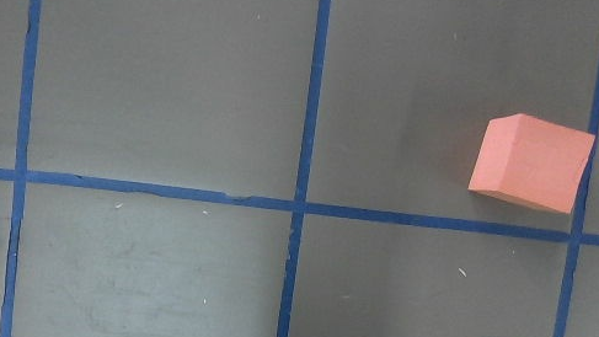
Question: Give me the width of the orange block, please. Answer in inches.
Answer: Something like 3.1 inches.

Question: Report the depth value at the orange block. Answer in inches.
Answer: Close to 16.9 inches.

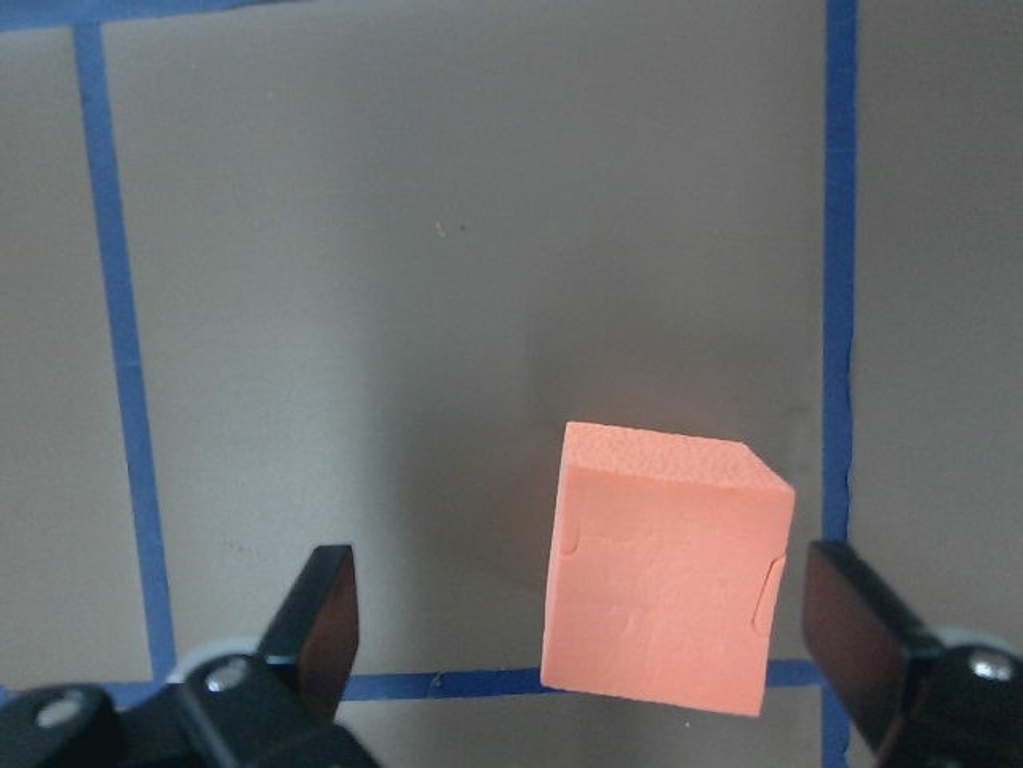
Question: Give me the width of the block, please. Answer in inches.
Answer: Something like 2.4 inches.

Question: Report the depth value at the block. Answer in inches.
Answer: Close to 7.7 inches.

